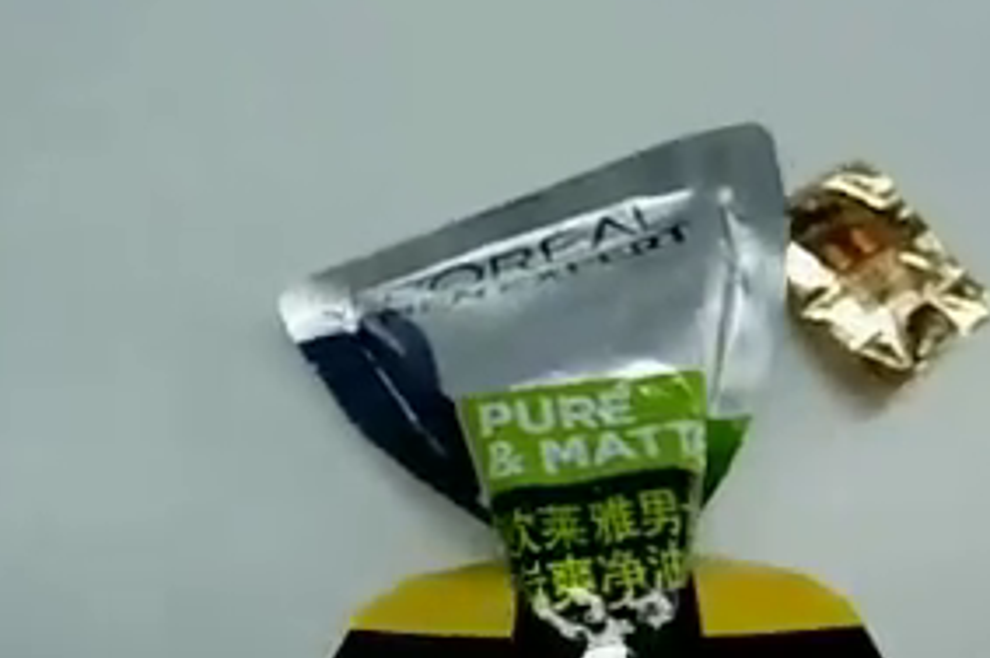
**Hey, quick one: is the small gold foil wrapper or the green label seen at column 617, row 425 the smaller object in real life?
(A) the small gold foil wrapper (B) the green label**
B

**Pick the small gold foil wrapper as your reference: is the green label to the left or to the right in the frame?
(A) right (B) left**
B

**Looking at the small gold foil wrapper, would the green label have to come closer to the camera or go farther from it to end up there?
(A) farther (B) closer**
A

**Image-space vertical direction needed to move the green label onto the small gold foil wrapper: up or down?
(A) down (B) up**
B

